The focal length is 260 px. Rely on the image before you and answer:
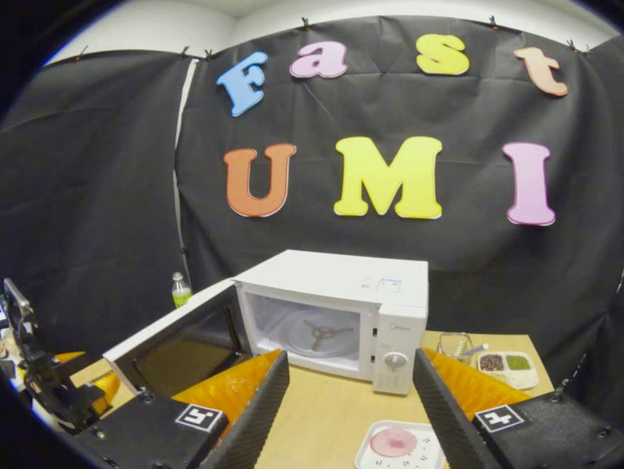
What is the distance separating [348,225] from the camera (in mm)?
890

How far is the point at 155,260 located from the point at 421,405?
99.0cm

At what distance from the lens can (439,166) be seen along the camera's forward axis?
74.1cm

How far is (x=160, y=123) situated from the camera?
83.7 centimetres

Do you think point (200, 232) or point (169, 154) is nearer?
point (169, 154)

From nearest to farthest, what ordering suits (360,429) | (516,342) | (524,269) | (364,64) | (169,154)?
(360,429) < (516,342) < (524,269) < (364,64) < (169,154)

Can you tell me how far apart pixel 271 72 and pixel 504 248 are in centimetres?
119.8

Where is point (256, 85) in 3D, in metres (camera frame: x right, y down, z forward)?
(-0.266, -0.742, 0.936)

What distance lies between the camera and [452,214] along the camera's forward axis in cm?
73.8

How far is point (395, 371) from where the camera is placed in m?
0.411

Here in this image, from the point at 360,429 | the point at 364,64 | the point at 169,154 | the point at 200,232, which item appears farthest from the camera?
the point at 200,232

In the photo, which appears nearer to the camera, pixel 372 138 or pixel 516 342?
pixel 516 342

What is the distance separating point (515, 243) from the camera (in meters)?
0.642

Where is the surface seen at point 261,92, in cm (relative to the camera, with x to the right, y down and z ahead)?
(-23.8, -69.6, 93.7)

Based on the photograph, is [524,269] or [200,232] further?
[200,232]

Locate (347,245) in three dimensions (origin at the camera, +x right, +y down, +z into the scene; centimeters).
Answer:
(12.4, 4.5, 90.1)

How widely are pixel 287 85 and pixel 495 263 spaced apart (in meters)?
1.088

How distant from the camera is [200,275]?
3.872 feet

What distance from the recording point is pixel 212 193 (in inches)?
43.56

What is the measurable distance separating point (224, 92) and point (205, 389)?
1.297m

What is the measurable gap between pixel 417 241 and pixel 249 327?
59.7cm

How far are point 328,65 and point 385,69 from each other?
214mm

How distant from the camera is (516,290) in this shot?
64.9cm
